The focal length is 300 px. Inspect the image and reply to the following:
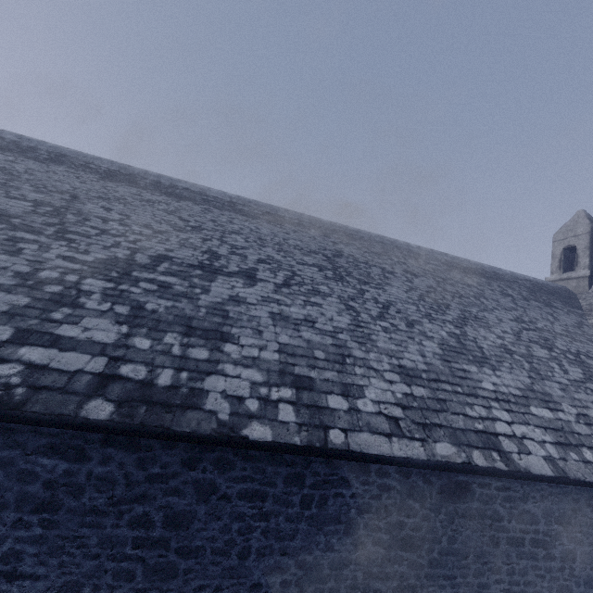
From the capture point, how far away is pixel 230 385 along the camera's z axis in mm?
4531

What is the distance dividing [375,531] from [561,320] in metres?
10.7

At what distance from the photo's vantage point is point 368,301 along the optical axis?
25.2 feet

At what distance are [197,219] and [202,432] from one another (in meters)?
6.81

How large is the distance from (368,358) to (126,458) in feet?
14.1

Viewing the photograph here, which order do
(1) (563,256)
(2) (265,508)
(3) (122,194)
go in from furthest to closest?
(1) (563,256) → (3) (122,194) → (2) (265,508)

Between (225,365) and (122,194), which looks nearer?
(225,365)

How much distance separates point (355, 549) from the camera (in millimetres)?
4320

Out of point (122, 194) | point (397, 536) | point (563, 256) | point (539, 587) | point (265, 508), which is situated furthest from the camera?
point (563, 256)

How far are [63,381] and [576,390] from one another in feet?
34.6

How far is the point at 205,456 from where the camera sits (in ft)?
13.1

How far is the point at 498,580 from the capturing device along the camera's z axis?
15.7 ft

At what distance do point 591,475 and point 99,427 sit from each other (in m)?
7.91

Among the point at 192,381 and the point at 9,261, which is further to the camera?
the point at 9,261

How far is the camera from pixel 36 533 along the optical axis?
351cm

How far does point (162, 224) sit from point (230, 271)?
104 inches

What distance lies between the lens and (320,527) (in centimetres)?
424

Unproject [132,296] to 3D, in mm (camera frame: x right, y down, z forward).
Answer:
(-3010, -8, 5426)

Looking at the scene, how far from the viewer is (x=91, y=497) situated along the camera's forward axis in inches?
144

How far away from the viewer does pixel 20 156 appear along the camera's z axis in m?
9.04

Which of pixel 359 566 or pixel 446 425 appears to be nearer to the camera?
pixel 359 566

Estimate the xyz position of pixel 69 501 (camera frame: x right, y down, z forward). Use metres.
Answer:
(-2.76, 2.50, 3.61)

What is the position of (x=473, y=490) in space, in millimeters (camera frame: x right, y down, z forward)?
(2881, 3169, 4840)
